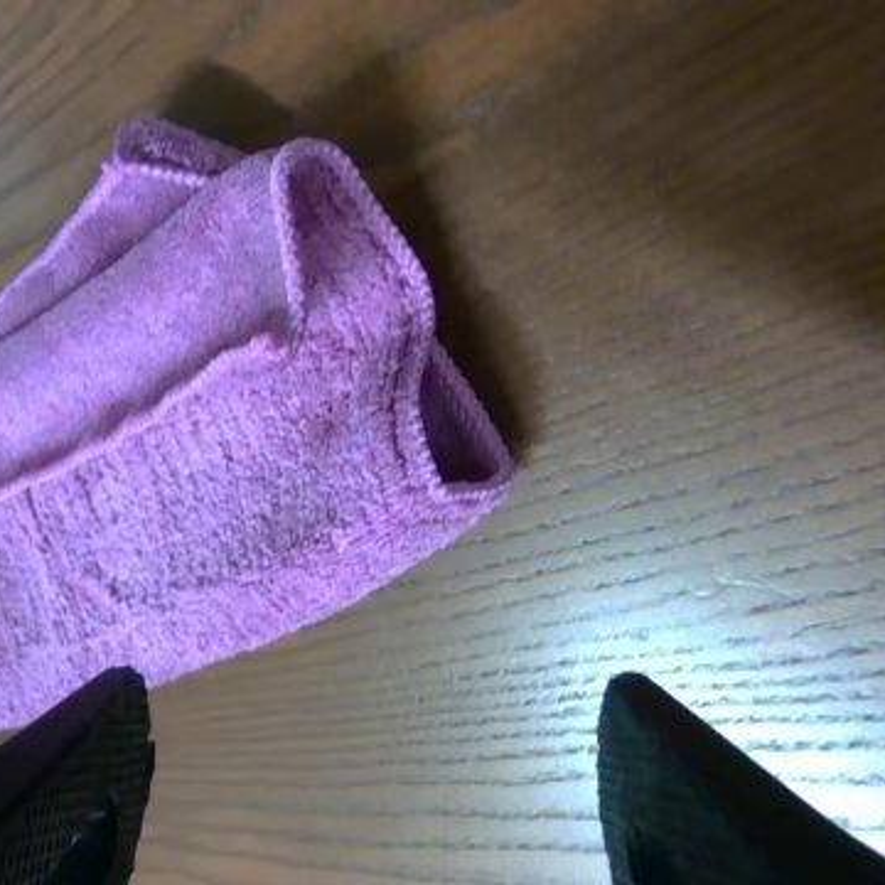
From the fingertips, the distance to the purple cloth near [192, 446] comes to 0.13m.
